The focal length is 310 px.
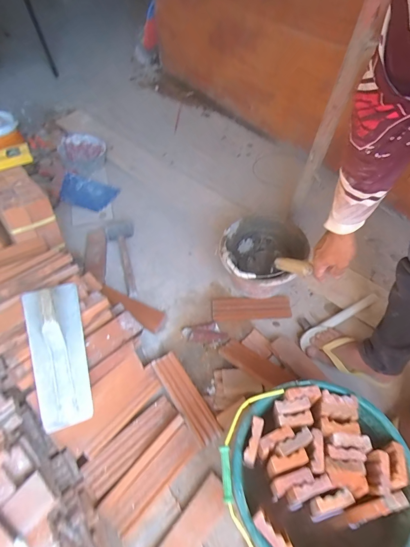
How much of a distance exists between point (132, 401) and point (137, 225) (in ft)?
2.009

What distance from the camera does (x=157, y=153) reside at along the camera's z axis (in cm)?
136.9

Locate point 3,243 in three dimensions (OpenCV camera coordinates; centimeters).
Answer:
(-58.0, -8.6, 88.7)

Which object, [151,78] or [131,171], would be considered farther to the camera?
[151,78]

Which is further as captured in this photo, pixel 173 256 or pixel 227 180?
pixel 227 180

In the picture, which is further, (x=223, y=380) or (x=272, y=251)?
(x=272, y=251)

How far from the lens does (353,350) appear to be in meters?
0.805

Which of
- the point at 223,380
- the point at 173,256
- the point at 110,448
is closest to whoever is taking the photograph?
the point at 110,448

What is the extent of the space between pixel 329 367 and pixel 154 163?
1.045m

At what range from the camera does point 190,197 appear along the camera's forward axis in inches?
48.36

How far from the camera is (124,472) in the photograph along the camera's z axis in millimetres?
643

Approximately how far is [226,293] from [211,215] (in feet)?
1.165

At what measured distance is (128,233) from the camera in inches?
42.58

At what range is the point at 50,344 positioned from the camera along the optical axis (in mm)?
609

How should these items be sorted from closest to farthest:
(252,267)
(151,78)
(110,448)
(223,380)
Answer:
(110,448) → (223,380) → (252,267) → (151,78)

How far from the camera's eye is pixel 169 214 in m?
1.167

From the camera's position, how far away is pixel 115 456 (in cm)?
65.8

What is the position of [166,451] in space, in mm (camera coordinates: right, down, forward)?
(-87, 399, 691)

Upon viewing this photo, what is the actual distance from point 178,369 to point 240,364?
0.528 feet

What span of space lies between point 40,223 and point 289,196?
881mm

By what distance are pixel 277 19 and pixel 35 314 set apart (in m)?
1.295

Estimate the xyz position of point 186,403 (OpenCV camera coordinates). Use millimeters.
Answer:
(-44, 308, 727)

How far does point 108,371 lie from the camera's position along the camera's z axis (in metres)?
0.693
